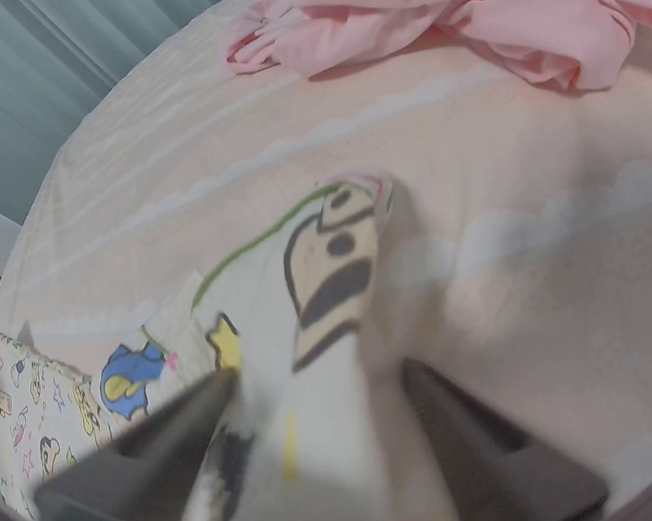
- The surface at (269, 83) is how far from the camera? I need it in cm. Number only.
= 18
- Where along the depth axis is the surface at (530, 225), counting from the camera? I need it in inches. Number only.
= 3
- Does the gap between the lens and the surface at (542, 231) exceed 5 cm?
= Yep.
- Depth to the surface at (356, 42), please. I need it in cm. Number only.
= 12
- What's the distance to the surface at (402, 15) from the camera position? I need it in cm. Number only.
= 10
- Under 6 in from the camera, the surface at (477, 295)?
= Yep.
